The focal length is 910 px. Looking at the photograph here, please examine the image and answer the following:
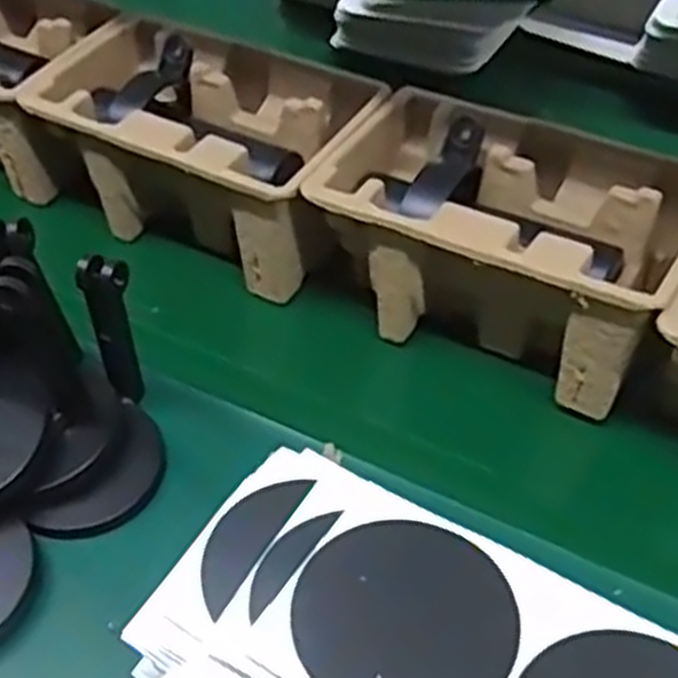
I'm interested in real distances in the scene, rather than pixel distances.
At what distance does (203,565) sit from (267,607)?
0.128 ft

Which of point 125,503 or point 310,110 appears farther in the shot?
point 310,110

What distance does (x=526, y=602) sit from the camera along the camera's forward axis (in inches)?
15.27

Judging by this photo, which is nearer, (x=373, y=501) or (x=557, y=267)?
(x=373, y=501)

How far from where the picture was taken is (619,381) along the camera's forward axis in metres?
0.554

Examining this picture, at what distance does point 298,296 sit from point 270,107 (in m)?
0.145

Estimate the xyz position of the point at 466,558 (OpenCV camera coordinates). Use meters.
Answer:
(0.057, 0.098, 0.404)

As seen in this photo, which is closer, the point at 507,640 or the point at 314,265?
the point at 507,640

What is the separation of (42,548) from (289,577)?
176 mm

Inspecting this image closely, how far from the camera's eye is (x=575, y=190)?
2.055ft

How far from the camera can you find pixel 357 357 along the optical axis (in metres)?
0.655

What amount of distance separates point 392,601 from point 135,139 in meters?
0.373

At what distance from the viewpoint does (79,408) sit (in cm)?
54.1

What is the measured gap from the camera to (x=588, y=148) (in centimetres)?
62.1

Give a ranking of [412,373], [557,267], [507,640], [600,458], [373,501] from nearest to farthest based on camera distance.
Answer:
[507,640] → [373,501] → [557,267] → [600,458] → [412,373]

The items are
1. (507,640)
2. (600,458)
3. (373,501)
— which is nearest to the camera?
(507,640)

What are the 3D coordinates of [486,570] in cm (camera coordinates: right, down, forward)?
(6.5, 10.2, 39.9)

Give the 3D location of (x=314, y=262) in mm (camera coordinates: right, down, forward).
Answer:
(-19, -55, 676)

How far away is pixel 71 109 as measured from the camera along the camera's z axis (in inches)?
25.24

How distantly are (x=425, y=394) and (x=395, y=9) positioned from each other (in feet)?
1.206

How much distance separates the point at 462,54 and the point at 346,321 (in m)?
0.307

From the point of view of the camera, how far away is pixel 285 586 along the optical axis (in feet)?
1.289

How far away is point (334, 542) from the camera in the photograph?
0.410 meters
